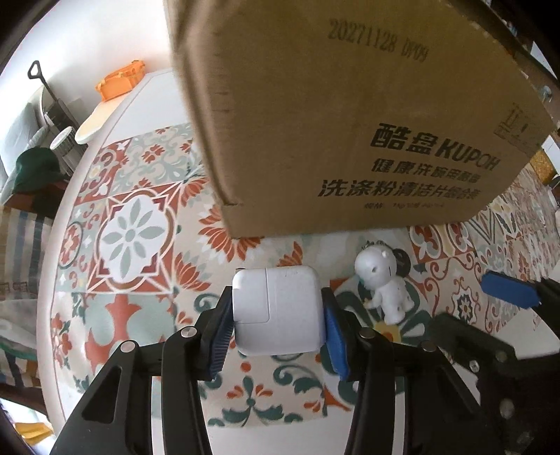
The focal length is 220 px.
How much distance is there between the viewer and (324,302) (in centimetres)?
10.1

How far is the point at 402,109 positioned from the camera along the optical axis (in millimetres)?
57

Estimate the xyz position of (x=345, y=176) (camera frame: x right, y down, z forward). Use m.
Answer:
(0.031, -0.028, 0.092)

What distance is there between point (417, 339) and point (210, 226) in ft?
0.569

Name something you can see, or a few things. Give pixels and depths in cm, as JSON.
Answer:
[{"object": "white power adapter", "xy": [276, 308], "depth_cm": 9.5}]

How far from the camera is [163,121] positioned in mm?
218

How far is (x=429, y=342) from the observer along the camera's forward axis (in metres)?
0.063

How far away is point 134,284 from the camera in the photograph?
131 mm

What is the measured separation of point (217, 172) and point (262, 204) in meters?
0.031

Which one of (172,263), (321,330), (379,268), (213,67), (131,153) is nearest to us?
(213,67)

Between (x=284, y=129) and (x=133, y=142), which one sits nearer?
(x=284, y=129)

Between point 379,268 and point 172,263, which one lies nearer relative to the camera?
point 379,268

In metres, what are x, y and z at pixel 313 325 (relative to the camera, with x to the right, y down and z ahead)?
(0.017, 0.040, 0.092)

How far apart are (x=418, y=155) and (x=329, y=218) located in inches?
2.57

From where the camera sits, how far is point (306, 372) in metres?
0.111

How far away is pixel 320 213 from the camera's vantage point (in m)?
0.122

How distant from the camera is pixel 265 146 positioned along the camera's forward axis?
73mm

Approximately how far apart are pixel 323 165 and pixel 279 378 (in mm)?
119
